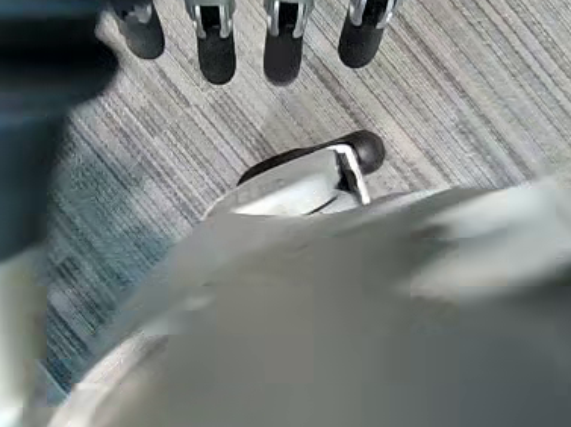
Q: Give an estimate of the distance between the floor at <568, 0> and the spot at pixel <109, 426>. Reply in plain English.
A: From the floor at <568, 0> to the spot at pixel <109, 426> it is 26.2 in.
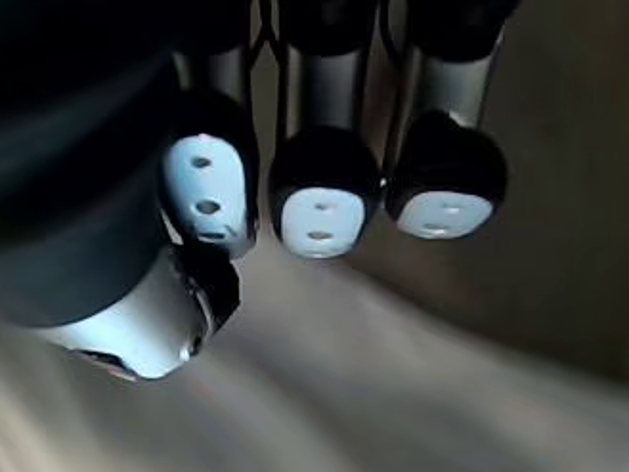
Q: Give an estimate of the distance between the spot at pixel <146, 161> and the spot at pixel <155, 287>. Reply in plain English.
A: From the spot at pixel <146, 161> to the spot at pixel <155, 287> it is 1.0 in.
